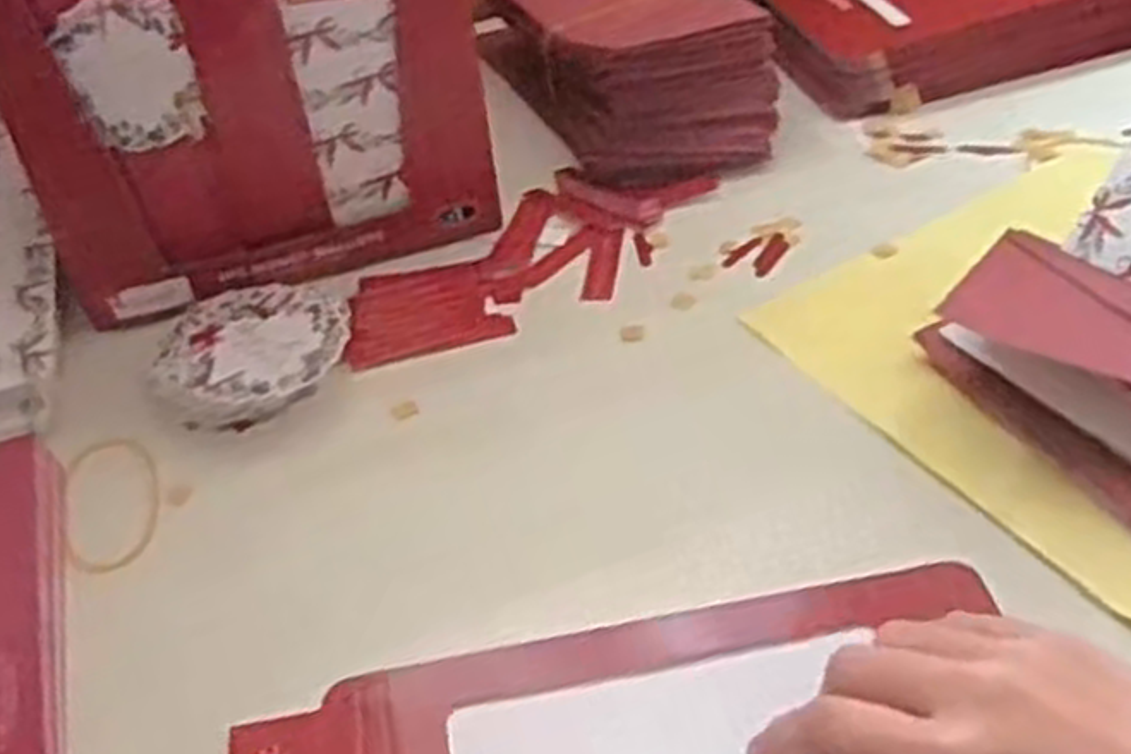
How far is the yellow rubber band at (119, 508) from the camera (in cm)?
50.3
